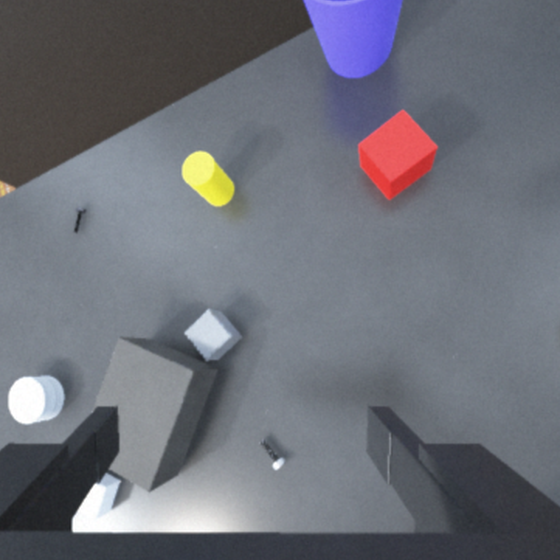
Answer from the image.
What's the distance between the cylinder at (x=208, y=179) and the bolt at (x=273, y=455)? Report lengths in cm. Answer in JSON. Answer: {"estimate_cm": 22.8}
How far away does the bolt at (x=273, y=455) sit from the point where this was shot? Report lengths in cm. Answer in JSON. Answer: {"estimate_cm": 33.7}
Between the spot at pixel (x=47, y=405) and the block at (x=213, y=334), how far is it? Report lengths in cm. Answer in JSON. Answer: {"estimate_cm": 18.2}
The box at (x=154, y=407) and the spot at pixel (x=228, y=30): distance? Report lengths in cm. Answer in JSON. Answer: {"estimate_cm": 64.7}
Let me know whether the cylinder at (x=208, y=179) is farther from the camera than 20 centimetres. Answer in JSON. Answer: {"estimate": true}
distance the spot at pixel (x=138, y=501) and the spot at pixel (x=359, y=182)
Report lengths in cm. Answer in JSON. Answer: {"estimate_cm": 34.0}
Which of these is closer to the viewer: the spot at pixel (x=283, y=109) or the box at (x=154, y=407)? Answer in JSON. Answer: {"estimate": "box at (x=154, y=407)"}
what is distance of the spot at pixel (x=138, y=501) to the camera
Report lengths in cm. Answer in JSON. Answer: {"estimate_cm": 36.2}
